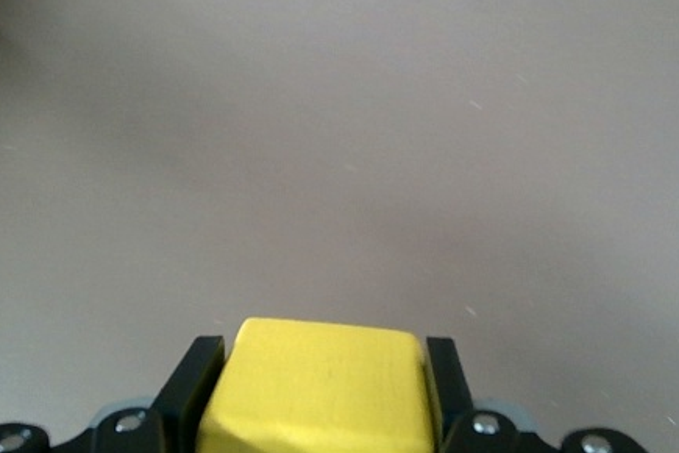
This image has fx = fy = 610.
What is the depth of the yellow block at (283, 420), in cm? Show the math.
True size ~ 4.7 cm
Opposite edges: (202, 420), (430, 420)
Size in pixels = 430 - 202 = 228 px
Distance from the camera = focal length * true size / size in pixels = 610 * 4.7 / 228 = 12.6 cm
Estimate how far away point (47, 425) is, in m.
0.493
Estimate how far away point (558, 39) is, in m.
0.392
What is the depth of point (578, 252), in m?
0.408
